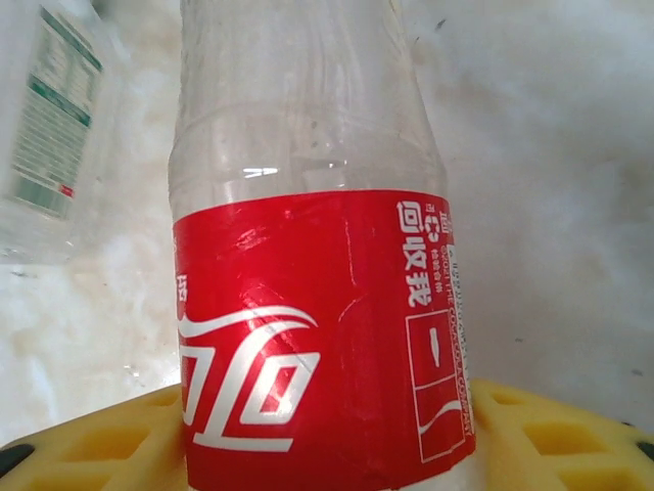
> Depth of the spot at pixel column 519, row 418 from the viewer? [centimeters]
I'd estimate 7.1 centimeters.
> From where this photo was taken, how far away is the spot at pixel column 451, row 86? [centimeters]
That's 16.0 centimeters.
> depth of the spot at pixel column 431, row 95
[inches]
6.3 inches, roughly.
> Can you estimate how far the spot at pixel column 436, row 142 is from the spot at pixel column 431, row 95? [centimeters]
roughly 2.0 centimeters
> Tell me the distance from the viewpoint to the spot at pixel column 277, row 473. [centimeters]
It's roughly 6.1 centimeters from the lens.
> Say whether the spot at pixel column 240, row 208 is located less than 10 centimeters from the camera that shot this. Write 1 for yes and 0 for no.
1
